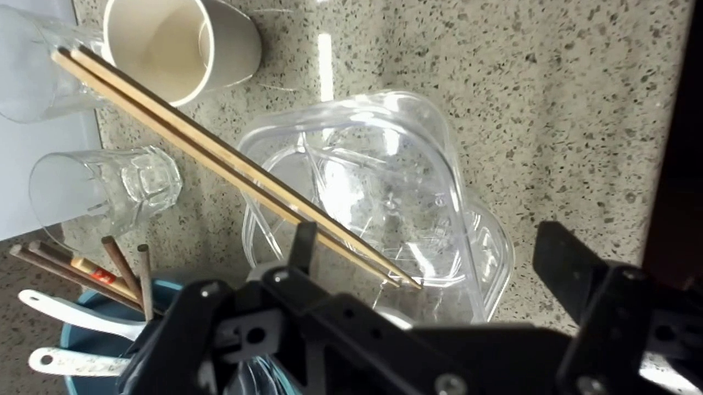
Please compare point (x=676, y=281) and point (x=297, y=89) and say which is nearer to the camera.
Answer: point (x=297, y=89)
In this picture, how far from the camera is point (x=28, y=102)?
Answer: 0.34m
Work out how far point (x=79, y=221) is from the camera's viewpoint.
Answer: 0.41m
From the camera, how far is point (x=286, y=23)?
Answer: 0.34m
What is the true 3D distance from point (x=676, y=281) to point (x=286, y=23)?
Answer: 0.59m
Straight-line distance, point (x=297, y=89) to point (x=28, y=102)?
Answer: 0.23m
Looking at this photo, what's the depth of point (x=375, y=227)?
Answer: 0.37m
